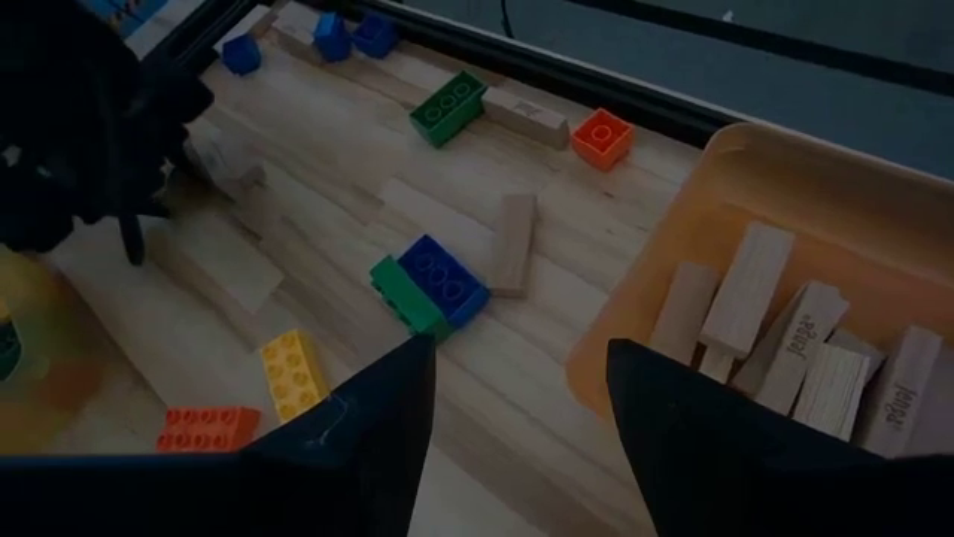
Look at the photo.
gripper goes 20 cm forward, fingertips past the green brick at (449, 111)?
No

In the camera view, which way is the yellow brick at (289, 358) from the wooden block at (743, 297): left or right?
Left

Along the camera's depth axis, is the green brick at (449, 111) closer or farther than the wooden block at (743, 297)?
Farther

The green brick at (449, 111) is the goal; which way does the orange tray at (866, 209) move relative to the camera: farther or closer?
Farther

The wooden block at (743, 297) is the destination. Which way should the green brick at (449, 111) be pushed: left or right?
Right

